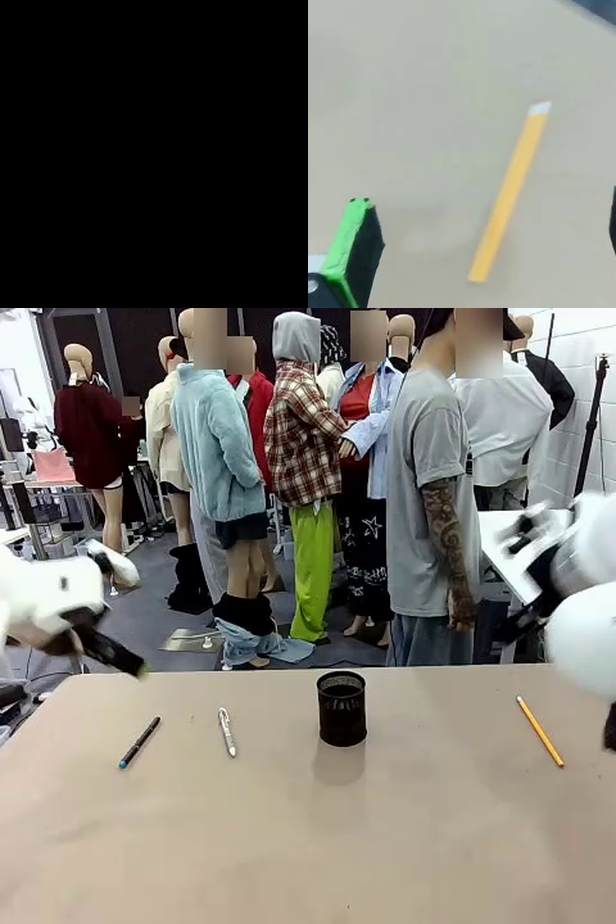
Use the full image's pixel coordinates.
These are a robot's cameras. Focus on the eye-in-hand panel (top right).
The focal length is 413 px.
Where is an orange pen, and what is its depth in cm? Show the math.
Location: (510, 191)
Edges: (476, 282), (543, 103)
Span in pixels = √((543 − 476)² + (282 − 103)²) = 191 px
Real span ≈ 18.7 cm
Depth = focal length × real span / span in pixels = 413 × 18.7 / 191 = 40.4 cm
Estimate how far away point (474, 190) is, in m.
0.373
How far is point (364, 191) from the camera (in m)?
0.346
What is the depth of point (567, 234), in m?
0.385
